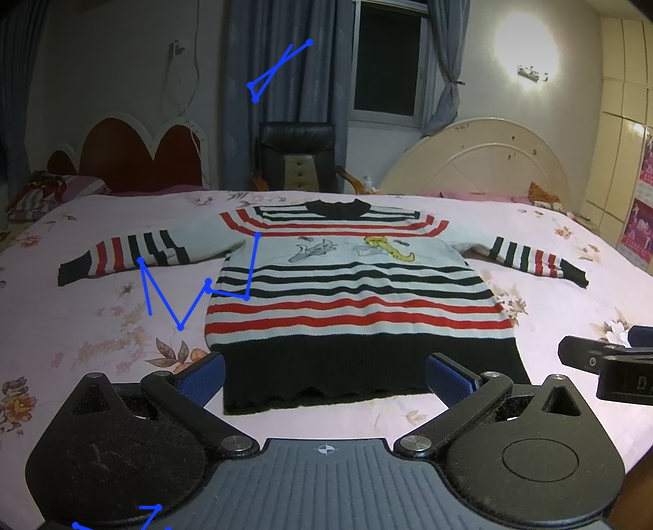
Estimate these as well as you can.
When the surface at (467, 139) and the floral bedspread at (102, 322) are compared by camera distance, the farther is the surface at (467, 139).
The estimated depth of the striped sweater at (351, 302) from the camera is 41.3 centimetres.
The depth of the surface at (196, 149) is 166.6 centimetres.
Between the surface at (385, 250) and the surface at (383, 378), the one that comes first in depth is the surface at (383, 378).
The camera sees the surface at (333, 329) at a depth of 36.7 centimetres.
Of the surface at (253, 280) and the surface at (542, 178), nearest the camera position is the surface at (253, 280).
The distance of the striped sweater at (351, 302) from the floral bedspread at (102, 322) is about 34.7 centimetres.
